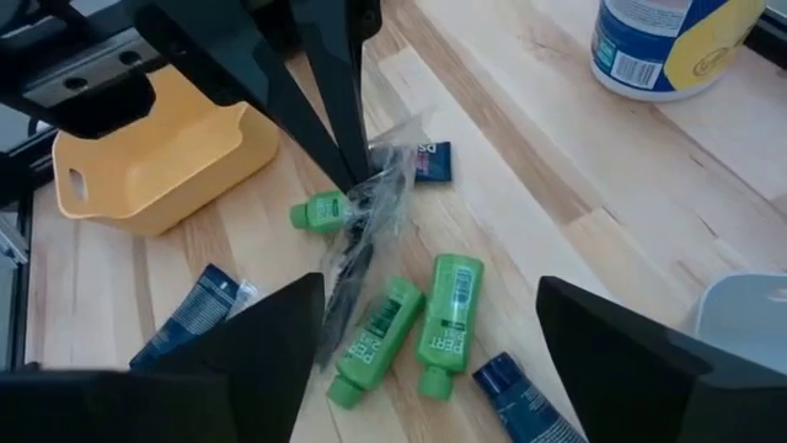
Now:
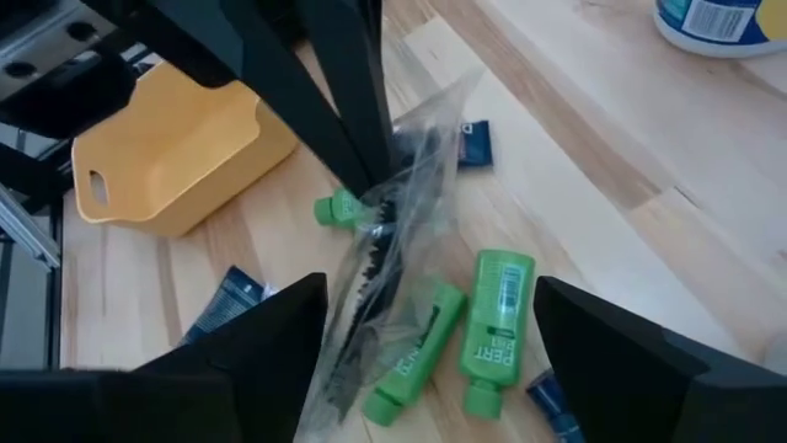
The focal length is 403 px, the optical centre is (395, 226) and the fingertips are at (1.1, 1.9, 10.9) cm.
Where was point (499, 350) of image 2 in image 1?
[451, 340]
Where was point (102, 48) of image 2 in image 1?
[135, 71]
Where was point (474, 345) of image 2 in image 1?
[429, 335]
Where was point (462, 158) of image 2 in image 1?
[425, 173]
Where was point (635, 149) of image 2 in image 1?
[572, 173]
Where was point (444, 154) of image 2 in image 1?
[405, 167]
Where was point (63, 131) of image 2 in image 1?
[91, 132]
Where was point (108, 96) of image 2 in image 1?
[133, 107]
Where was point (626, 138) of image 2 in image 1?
[565, 163]
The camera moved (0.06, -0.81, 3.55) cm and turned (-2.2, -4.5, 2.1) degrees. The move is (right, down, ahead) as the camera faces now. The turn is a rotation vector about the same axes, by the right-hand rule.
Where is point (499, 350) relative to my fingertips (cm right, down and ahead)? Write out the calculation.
Same point in image 1: (451, 340)
Lens distortion: small
Corrected for the turn = (451, 340) rotated by (2.2, 4.5, -2.1) degrees = (487, 322)
Shift in y = 322 - 350 = -28 px
Pixels from centre = 322 - 226 = 96 px
Depth = (focal length * move down - pixels from centre * move ahead) / shift = (403 * (-0.81) - 96 * 3.55) / (-28) = (-326.43 - 340.8) / (-28) = -667.23 / (-28) = 23.8 cm
Right of the camera = (x - centre x) * depth / focal length = (499 - 395) * 23.8 / 403 = 6.1 cm
Down from the camera = (y - centre y) * depth / focal length = (350 - 226) * 23.8 / 403 = 7.3 cm
Offset = (right, down, depth) - fingertips = (6.1, 7.3, 23.8) - (1.1, 1.9, 10.9) = (5.0, 5.4, 12.9) cm
Between the fingers? no
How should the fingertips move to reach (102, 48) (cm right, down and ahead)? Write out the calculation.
Same point in image 1: (135, 71)
Lens distortion: small
Corrected for the turn = (135, 71) rotated by (2.2, 4.5, -2.1) degrees = (169, 69)
Shift in x = 169 - 102 = 67 px
Pixels from centre = 169 - 395 = -226 px
Depth = (focal length * move right - pixels from centre * move ahead) / shift = (403 * 0.06 - (-226) * 3.55) / 67 = (24.18 - (-802.3)) / 67 = 826.48 / 67 = 12.3 cm
Right of the camera: about -9.1 cm
Down from the camera: about -5.5 cm
Offset = (right, down, depth) - fingertips = (-9.1, -5.5, 12.3) - (1.1, 1.9, 10.9) = (-10.2, -7.4, 1.4) cm
Between the fingers? no
